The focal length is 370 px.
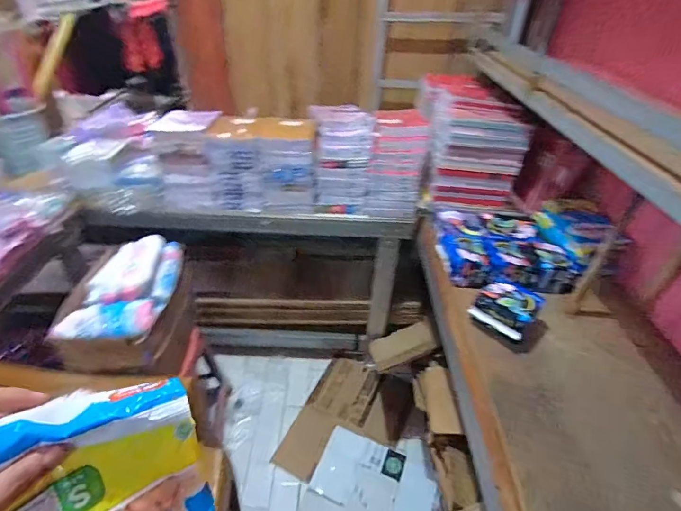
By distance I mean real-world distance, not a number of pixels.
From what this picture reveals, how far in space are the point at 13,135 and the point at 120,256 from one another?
0.641m

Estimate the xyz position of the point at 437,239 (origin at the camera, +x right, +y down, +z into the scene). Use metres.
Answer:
(0.285, -0.047, 1.091)

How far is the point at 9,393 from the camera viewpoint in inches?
10.25

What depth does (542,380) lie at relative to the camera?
2.668 feet

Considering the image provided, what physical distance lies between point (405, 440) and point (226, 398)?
0.727 meters

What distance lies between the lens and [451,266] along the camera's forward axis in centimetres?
97.4

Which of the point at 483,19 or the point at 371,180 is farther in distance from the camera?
the point at 483,19

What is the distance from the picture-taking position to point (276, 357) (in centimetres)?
178.1

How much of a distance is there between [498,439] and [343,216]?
807mm

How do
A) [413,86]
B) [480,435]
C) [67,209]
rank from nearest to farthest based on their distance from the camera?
1. [480,435]
2. [67,209]
3. [413,86]

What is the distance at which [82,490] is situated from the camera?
0.889 ft

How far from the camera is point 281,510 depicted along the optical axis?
4.039 ft

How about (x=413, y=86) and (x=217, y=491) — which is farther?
(x=413, y=86)

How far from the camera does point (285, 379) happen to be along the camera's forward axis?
1.625 meters

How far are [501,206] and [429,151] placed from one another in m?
0.308

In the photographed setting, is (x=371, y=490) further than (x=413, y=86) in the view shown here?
No

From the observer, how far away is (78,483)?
0.271 meters

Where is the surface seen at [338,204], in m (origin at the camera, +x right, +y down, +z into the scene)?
(-0.007, -0.170, 1.227)

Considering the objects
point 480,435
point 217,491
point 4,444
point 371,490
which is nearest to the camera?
point 4,444

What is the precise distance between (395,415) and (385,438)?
0.384 feet

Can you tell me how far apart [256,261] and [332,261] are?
36.3cm

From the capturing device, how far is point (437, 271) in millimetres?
1040

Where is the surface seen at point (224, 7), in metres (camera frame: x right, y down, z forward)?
(-0.463, -0.989, 1.480)
